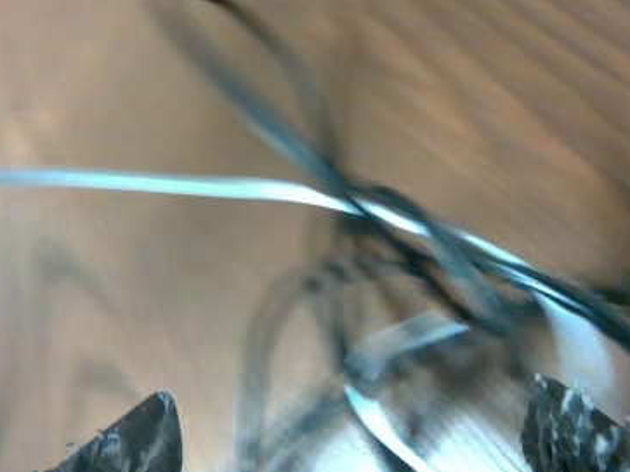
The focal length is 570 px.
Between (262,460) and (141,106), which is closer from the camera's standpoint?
(262,460)

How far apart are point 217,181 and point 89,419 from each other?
0.138 meters

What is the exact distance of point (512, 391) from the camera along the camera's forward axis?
6.76 inches

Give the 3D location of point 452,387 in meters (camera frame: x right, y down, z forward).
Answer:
(0.045, 0.050, 0.183)

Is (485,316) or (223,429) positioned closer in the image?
(485,316)

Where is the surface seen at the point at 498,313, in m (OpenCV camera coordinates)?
(0.061, 0.025, 0.182)

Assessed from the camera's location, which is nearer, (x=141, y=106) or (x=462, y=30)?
(x=462, y=30)

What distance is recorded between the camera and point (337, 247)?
0.231 meters

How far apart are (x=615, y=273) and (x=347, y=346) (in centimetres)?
9.6

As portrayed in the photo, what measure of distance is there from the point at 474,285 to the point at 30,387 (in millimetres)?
270

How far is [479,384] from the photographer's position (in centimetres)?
17.8

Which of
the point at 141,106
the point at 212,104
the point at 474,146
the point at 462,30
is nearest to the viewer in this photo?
the point at 474,146

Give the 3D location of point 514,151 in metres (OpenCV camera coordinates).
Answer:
(0.071, -0.030, 0.198)

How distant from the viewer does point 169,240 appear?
0.299 meters

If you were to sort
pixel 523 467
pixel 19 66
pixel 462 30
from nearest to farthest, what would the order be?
pixel 523 467 → pixel 462 30 → pixel 19 66

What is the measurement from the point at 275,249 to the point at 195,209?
64 millimetres

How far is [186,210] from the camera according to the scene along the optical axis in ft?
0.979

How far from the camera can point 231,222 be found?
10.78 inches

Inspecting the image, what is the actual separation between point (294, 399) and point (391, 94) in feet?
0.435

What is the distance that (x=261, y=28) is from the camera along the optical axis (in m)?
0.313

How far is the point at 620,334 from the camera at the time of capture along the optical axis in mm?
159

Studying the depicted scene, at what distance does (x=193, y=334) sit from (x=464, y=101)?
0.518ft

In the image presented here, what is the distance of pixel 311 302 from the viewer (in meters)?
0.230
